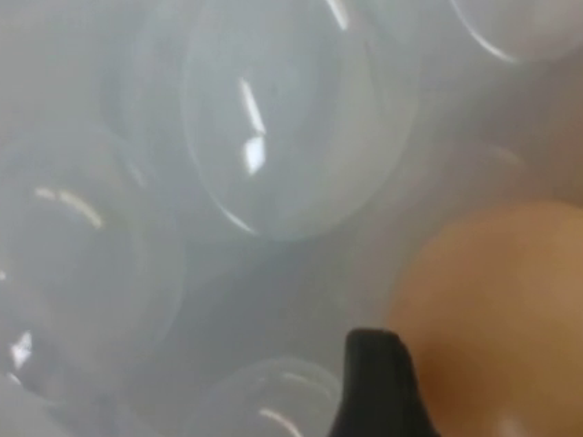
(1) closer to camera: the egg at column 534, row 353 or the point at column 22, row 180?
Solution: egg at column 534, row 353
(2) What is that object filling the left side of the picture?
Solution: A clear plastic egg box
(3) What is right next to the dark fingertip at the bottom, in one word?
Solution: Egg
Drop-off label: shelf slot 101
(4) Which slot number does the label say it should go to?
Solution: The label says it should go to slot 101.
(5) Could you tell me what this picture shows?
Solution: A blurry close-up of a brownish-orange egg at the right beside clear plastic with rounded hollows, with a dark gripper fingertip at the bottom.
